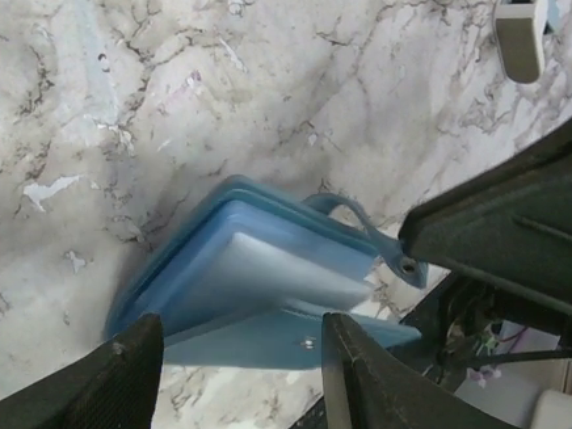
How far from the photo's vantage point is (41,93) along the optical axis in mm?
164

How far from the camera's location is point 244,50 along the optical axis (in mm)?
222

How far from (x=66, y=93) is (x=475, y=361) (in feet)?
1.439

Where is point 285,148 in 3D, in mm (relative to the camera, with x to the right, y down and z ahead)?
(-1, -28, 253)

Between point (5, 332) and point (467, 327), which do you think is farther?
point (467, 327)

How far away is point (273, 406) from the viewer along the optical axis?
0.948 ft

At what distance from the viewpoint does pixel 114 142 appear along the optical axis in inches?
7.30

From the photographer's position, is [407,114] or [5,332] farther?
[407,114]

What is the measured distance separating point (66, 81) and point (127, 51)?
0.95 inches

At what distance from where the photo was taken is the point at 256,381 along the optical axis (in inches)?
10.71

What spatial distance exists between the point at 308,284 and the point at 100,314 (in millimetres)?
74

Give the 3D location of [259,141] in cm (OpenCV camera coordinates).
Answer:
(-1.1, -3.0, 23.9)

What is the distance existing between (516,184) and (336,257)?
0.213 ft

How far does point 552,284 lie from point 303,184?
0.116 metres

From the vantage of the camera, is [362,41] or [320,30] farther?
[362,41]

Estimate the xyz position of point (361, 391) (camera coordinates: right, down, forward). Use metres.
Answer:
(0.012, 0.029, 0.092)

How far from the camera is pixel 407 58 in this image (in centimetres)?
31.7

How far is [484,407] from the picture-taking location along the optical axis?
0.585 m

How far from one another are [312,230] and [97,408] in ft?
0.395

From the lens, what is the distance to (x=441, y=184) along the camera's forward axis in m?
0.387

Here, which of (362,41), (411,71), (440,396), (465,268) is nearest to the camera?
(440,396)

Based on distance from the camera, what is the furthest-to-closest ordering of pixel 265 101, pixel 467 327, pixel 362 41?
pixel 467 327
pixel 362 41
pixel 265 101

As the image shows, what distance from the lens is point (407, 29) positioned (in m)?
0.311
